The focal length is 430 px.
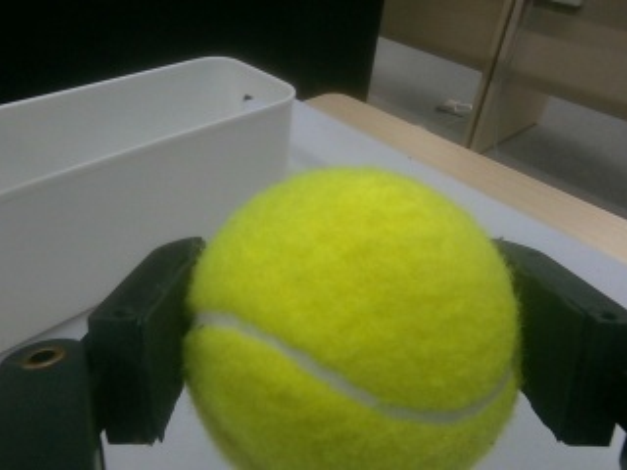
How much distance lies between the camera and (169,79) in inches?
11.91

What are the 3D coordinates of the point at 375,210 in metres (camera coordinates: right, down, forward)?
(0.009, -0.003, 0.060)

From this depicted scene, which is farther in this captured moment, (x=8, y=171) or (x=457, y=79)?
(x=457, y=79)

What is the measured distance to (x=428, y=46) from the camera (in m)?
1.700

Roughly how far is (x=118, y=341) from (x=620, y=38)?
1.618m

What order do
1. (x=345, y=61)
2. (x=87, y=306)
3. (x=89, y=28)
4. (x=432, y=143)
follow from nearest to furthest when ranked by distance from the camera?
(x=87, y=306) < (x=432, y=143) < (x=89, y=28) < (x=345, y=61)

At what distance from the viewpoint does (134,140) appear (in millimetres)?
303

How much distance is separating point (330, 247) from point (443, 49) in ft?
5.982

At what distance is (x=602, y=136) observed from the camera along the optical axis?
6.468 ft

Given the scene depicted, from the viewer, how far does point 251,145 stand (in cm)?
26.6

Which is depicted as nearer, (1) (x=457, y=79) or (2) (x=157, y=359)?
(2) (x=157, y=359)

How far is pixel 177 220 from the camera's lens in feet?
0.843

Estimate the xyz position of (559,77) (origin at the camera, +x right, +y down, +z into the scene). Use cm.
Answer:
(81.4, -52.3, 141.5)

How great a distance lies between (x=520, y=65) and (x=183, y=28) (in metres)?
1.127

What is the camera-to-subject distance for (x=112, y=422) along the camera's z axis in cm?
6.5

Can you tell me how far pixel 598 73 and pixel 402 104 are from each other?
0.915m

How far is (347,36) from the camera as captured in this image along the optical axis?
1.280 meters

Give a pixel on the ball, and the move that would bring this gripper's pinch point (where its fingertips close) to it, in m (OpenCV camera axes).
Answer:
[351,314], offset (-0.002, 0.004, -0.056)
